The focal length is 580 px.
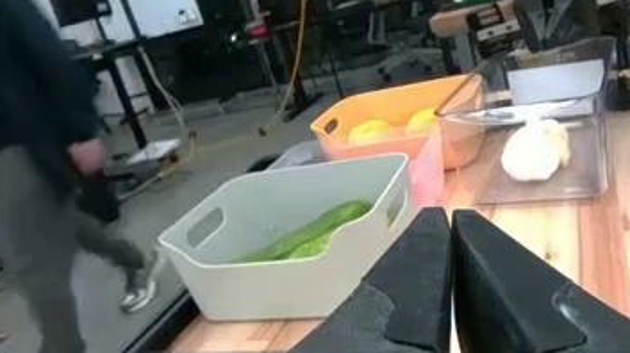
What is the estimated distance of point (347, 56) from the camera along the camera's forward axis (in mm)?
4438

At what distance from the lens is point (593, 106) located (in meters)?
0.515

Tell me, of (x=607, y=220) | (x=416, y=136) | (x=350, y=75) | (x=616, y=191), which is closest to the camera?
(x=607, y=220)

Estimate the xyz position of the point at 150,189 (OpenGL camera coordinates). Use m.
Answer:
(-1.092, -0.083, -4.109)

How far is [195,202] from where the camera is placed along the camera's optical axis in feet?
11.850

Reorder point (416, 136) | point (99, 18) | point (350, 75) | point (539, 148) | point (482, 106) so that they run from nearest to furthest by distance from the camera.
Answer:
point (539, 148)
point (416, 136)
point (482, 106)
point (99, 18)
point (350, 75)

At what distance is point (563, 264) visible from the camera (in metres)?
0.421

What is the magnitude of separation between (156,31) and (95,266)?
2.015 metres

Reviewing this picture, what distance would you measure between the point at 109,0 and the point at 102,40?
1.140 feet

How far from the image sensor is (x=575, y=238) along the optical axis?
0.448 meters

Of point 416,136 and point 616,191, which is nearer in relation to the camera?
point 616,191

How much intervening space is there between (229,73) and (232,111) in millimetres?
711

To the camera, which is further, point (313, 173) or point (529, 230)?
point (313, 173)

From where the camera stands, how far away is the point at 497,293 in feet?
0.235

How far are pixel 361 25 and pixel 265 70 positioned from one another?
2.867 feet

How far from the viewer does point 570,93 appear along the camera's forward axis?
656mm

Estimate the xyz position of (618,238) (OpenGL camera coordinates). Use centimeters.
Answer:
(23.7, -4.9, -42.7)

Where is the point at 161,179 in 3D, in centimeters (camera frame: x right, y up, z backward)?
(-106.1, -1.1, -426.0)

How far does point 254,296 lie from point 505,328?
0.421 m

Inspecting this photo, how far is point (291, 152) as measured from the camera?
703mm

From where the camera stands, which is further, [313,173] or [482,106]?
[482,106]

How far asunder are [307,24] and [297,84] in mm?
495

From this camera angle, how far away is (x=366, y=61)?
14.472 feet
